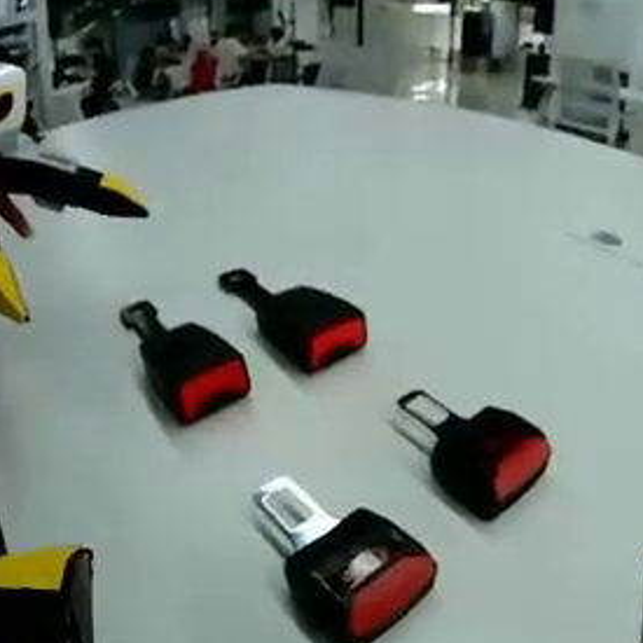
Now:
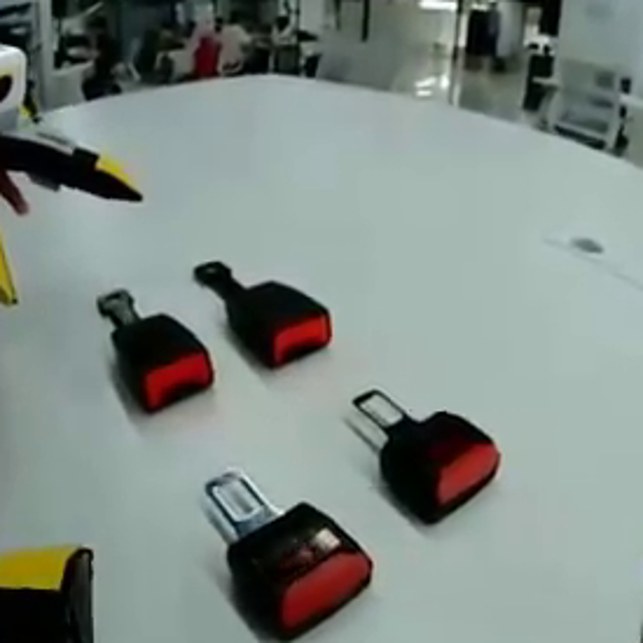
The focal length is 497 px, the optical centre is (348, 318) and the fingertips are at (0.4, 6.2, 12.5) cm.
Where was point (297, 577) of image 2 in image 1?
[364, 585]
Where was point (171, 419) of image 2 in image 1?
[208, 430]
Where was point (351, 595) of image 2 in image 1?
[417, 599]
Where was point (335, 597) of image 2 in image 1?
[402, 603]
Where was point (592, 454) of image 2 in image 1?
[635, 443]
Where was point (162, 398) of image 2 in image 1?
[198, 409]
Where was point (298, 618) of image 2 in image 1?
[365, 627]
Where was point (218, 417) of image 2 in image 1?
[256, 425]
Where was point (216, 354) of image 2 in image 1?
[251, 361]
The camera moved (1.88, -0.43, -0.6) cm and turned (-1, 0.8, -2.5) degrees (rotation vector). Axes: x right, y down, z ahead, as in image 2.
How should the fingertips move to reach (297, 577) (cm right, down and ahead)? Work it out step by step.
Same point in image 1: (364, 585)
Lens distortion: too large to triangulate
Depth by eye ≈ 17.4 cm
Right of the camera ≈ -2.0 cm
Down from the camera ≈ 10.0 cm
Offset = (right, down, depth) − fingertips = (-2.0, 10.0, 17.4) − (0.4, 6.2, 12.5) = (-2.4, 3.8, 4.9) cm
Between the fingers? no
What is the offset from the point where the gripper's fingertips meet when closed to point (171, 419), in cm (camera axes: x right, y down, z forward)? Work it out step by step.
Same point in image 1: (208, 430)
Lens distortion: too large to triangulate
Depth by eye ≈ 28.1 cm
Right of the camera ≈ -10.6 cm
Down from the camera ≈ 6.1 cm
Offset = (right, down, depth) − fingertips = (-10.6, 6.1, 28.1) − (0.4, 6.2, 12.5) = (-11.0, -0.1, 15.6) cm
Between the fingers? no
